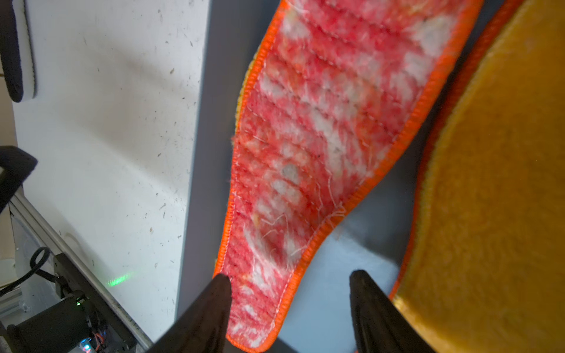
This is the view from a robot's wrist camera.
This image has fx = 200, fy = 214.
**Question:** how far do my fingers have to go to hit the orange-edged insole at column 352, row 65, each way
I need it in inches. Format: JSON Positive means right and up and forward.
**Answer:** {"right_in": 1.0, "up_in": 3.5, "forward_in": 1.2}

**Question:** how far do the fingers have to go forward to get to the orange edging at column 454, row 91
I need it in inches. Format: JSON
**Answer:** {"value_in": 0.9}

**Question:** Does the ray from the fingers go within 2 inches of the orange edging at column 454, row 91? Format: JSON
**Answer:** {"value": false}

